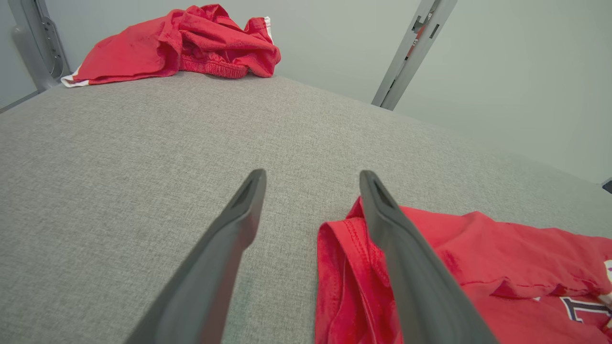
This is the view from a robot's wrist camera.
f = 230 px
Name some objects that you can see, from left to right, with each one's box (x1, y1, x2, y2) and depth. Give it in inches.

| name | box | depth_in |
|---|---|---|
| red garment | [62, 4, 281, 87] | 12.1 |
| red garment | [316, 199, 612, 344] | 7.2 |

